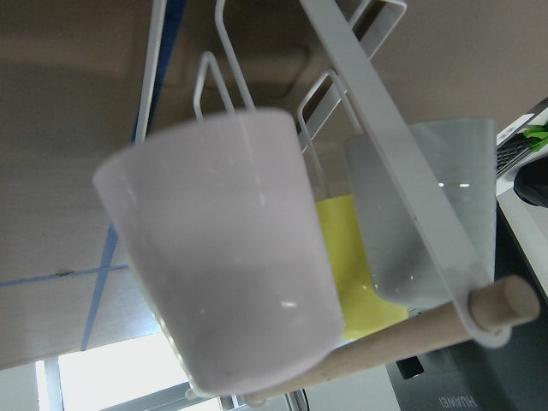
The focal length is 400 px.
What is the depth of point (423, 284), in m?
0.179
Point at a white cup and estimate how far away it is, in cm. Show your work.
Location: (208, 201)
Edges: (181, 125), (294, 375)
Span in pixels = √((294 − 181)² + (375 − 125)²) = 274 px
Real span ≈ 10.2 cm
Depth = focal length × real span ÷ span in pixels = 400 × 10.2 ÷ 274 = 14.9 cm
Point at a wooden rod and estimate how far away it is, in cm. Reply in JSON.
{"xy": [507, 303], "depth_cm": 11.4}
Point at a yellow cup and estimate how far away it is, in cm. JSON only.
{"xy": [368, 314], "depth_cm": 23.4}
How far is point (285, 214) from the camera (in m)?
0.151
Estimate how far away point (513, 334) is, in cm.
55.9
